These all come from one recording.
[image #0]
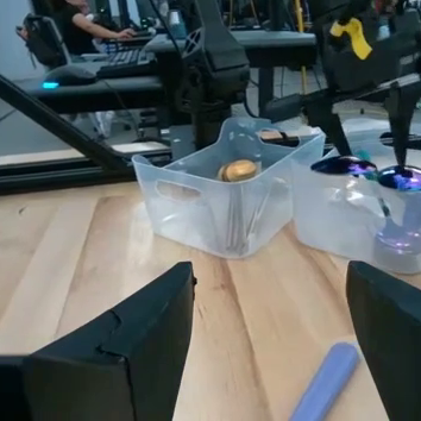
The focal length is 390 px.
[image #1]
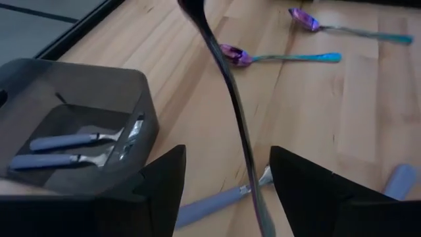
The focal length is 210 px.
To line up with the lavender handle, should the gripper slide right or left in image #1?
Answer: left
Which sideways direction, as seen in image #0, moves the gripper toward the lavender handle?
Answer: right
